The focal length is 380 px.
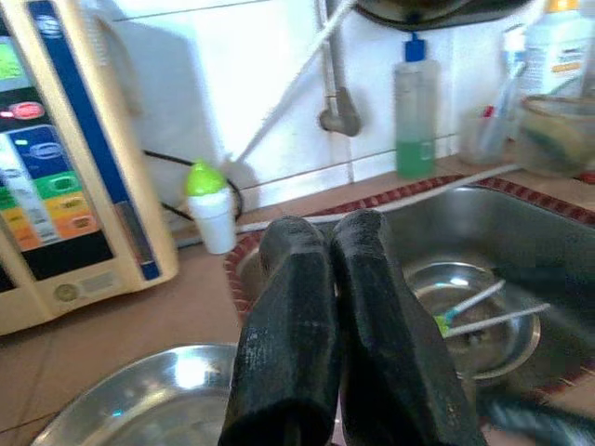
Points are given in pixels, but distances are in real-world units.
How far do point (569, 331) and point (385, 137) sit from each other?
0.366 m

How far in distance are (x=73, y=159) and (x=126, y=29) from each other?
21.0 cm

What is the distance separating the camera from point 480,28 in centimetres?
58.9

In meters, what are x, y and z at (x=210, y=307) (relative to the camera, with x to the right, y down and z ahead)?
(-0.091, 0.085, 0.381)

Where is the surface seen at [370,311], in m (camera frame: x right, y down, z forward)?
(0.012, 0.015, 0.065)

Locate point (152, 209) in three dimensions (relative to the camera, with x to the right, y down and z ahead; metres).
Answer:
(-0.147, -0.014, 0.369)

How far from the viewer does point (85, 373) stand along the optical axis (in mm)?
321

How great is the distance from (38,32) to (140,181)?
135 mm

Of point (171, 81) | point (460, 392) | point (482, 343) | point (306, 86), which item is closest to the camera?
point (460, 392)

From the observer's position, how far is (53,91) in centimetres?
29.1

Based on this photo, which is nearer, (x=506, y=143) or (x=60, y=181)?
(x=60, y=181)

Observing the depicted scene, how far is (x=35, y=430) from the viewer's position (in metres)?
0.280

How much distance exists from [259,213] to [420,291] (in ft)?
0.817

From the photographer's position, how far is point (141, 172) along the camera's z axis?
35.7 centimetres

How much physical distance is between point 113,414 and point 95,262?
5.84 inches

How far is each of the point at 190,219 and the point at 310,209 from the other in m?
0.171

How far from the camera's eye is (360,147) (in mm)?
595

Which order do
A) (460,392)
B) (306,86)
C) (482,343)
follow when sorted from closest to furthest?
1. (460,392)
2. (482,343)
3. (306,86)

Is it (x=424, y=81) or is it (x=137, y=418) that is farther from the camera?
(x=424, y=81)

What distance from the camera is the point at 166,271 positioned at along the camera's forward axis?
1.274 feet

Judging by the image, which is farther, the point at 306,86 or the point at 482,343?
the point at 306,86

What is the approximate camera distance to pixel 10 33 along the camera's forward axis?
0.885 ft

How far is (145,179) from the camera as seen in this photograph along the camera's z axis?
0.361 m
